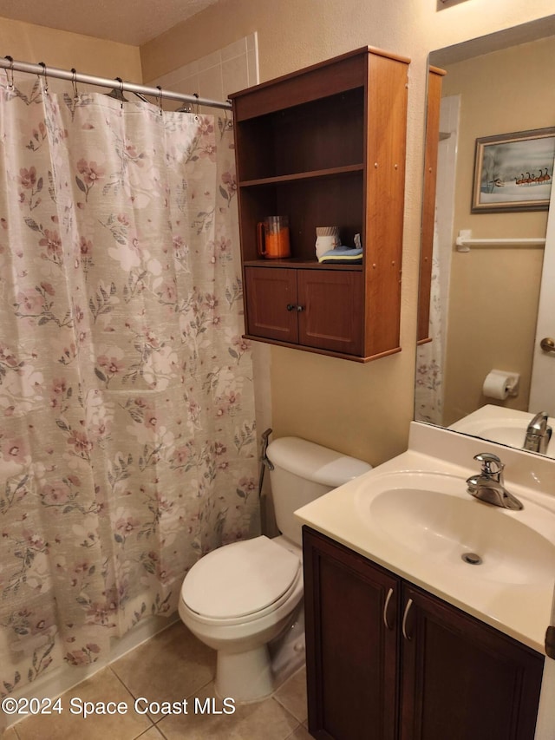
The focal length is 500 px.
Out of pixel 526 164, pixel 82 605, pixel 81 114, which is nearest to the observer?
pixel 526 164

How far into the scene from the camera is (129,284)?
1634 millimetres

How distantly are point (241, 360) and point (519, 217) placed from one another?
44.5 inches

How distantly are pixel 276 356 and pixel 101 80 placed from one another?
109 cm

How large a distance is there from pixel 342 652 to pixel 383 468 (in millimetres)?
518

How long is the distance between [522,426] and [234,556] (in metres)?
1.05

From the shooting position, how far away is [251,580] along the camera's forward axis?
5.48ft

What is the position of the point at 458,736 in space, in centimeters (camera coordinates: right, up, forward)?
(40, -82, 112)

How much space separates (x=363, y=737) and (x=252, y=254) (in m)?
1.50

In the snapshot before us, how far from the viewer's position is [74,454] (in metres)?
1.64

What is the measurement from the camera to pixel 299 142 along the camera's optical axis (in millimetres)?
1689

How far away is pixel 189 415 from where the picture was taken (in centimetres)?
188

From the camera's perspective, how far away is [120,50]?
2.16 m

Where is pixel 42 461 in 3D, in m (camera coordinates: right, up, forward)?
(-0.76, -0.29, 1.62)

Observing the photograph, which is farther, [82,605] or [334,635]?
[82,605]

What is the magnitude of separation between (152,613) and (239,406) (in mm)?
898

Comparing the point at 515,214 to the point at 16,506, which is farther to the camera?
the point at 16,506

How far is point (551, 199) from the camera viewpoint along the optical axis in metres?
1.21

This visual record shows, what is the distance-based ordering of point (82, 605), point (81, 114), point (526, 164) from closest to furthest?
point (526, 164)
point (81, 114)
point (82, 605)

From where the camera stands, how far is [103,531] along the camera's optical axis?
5.87 ft

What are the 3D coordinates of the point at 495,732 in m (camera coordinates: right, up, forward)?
(0.45, -0.76, 1.04)

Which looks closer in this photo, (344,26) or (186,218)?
(344,26)

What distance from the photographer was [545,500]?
1.33m
